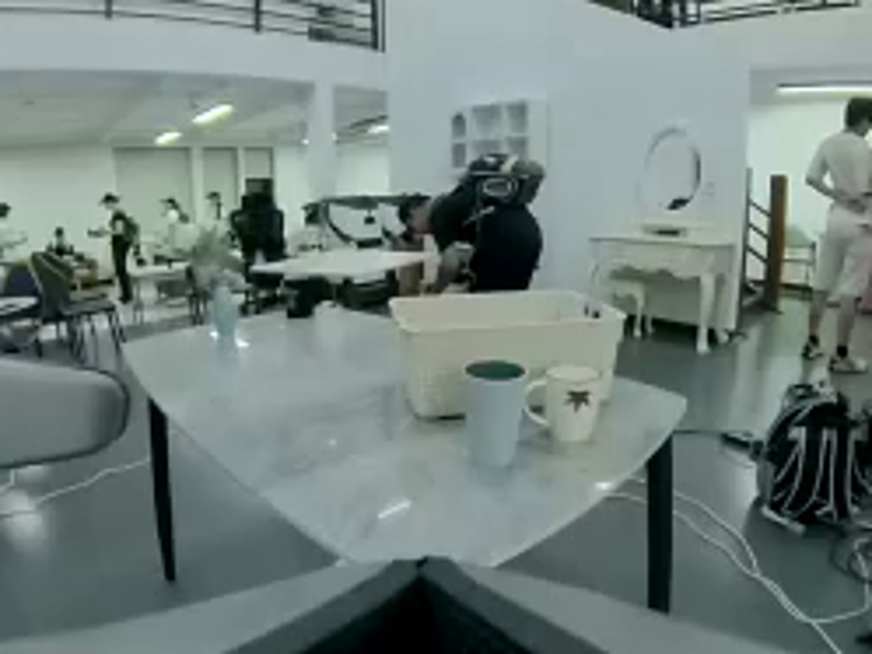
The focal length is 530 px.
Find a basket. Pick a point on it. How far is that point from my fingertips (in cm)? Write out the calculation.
Where the fingertips would meet: pixel (401, 557), depth ≈ 10.7 cm
Basket: pixel (541, 330), depth ≈ 78.2 cm
Ahead = object depth - fingertip depth = 78.2 - 10.7 = 67.5 cm
Right of the fingertips ≈ 16.7 cm
Down from the fingertips ≈ -2.0 cm
Distance = √(ahead² + right² + down²) = √(67.5² + 16.7² + (-2.0)²) = 69.6 cm
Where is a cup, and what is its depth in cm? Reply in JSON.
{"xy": [569, 393], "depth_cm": 68.1}
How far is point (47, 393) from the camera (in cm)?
12.1
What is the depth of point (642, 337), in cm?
381.1
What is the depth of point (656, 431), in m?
0.728
